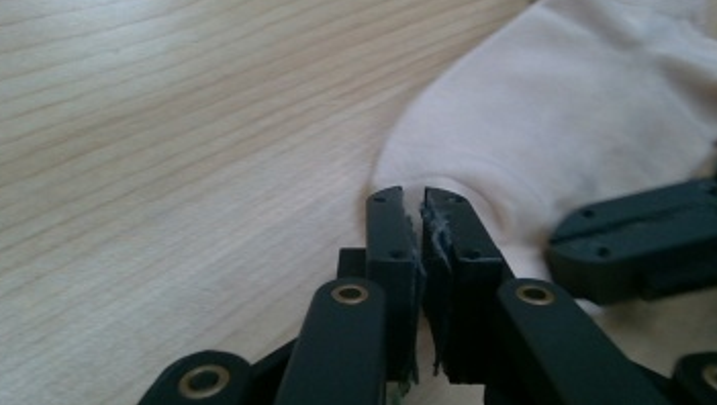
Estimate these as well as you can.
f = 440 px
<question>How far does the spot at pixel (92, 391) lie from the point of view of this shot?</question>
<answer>86 mm.</answer>
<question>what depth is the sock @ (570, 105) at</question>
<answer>152 mm.</answer>
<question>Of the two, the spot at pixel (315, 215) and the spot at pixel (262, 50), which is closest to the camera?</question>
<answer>The spot at pixel (315, 215).</answer>
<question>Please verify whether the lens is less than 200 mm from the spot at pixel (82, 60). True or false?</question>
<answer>True.</answer>
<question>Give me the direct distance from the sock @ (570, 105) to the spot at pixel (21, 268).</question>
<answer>162 mm.</answer>
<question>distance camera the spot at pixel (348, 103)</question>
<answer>137 mm.</answer>
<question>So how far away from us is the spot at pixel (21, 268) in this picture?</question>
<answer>93 mm.</answer>
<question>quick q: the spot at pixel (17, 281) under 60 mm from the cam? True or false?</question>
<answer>False.</answer>
